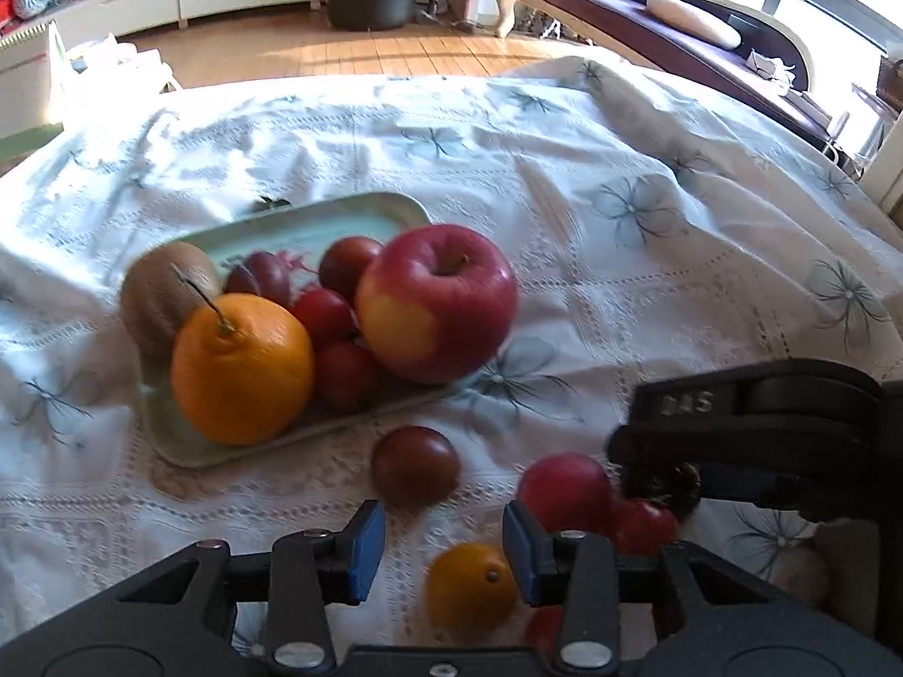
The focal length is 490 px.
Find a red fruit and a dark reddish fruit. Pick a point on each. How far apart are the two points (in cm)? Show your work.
Red fruit: pixel (564, 491), depth: about 19.5 cm
Dark reddish fruit: pixel (415, 465), depth: about 20.3 cm
Gap across the image: about 6.2 cm
Depth gap = 20.3 - 19.5 = 0.8 cm
Distance = sqrt(gap across the image^2 + depth gap^2) = sqrt(6.2^2 + 0.8^2) = 6.3 cm
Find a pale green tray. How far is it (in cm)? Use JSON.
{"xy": [388, 206], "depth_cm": 30.3}
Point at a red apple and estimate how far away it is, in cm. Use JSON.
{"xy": [437, 303], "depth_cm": 20.0}
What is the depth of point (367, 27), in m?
1.64
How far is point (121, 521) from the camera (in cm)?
18.2
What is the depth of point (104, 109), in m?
0.55
